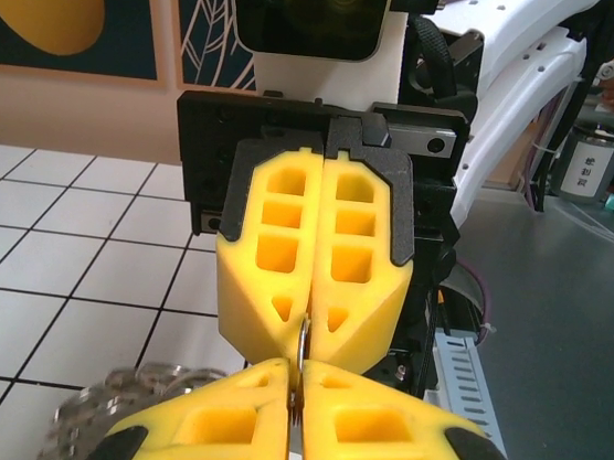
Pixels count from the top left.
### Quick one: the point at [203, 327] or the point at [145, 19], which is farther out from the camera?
point at [145, 19]

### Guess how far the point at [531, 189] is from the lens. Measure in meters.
0.690

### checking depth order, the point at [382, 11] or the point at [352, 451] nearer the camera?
point at [352, 451]

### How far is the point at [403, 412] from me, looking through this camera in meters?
0.070

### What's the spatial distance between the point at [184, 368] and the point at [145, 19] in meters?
0.507

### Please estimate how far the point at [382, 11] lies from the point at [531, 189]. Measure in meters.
0.657

